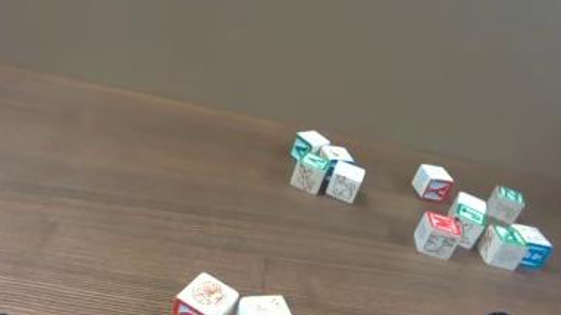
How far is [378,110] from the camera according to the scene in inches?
25.63

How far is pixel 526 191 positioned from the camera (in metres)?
0.667

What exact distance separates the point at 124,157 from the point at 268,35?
0.779 ft

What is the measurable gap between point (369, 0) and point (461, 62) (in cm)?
15.0

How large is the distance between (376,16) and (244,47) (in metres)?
0.163

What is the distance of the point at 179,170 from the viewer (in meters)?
0.469

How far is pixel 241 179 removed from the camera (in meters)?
0.487

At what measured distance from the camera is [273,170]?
0.522 metres

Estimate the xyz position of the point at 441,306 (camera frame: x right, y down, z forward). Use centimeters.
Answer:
(13.2, 12.4, 39.8)

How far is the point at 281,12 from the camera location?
22.52 inches

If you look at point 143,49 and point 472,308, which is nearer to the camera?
point 472,308

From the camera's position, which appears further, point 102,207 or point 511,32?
point 511,32

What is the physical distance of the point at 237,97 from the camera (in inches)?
24.52

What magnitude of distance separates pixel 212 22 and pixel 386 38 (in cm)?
21.5

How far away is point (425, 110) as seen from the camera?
65.7 cm

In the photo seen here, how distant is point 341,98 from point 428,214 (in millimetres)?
225

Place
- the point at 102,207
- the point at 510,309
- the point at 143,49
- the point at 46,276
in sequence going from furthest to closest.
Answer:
the point at 143,49 > the point at 510,309 > the point at 102,207 > the point at 46,276

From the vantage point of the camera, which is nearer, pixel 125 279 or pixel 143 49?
pixel 125 279

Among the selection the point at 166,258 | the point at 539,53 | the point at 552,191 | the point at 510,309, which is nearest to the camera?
the point at 166,258

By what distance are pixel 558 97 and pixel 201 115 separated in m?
0.478

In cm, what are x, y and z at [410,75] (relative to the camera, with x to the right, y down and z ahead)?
(16.6, -10.6, 62.8)

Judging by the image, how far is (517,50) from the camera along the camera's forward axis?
623mm

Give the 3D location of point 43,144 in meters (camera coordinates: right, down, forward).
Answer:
(-0.227, -0.013, 0.441)
